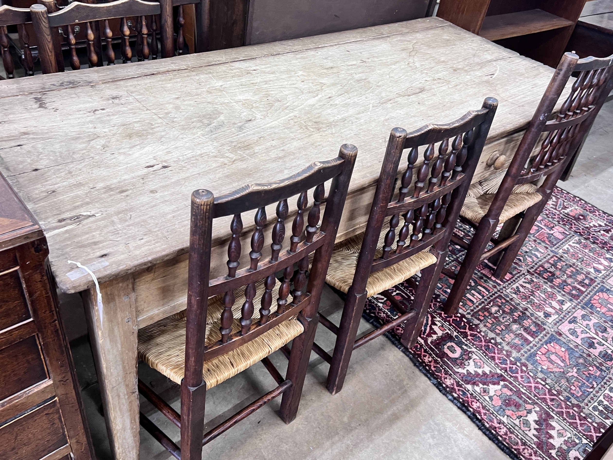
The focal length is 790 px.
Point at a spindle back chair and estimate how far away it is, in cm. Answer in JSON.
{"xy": [414, 235], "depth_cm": 241.1}
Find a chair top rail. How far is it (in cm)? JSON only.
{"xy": [276, 188], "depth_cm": 179.2}
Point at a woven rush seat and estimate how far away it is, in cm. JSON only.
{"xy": [225, 365], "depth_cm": 215.3}
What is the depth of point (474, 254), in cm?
297.9
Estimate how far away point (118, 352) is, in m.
1.983
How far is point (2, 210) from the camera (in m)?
1.603
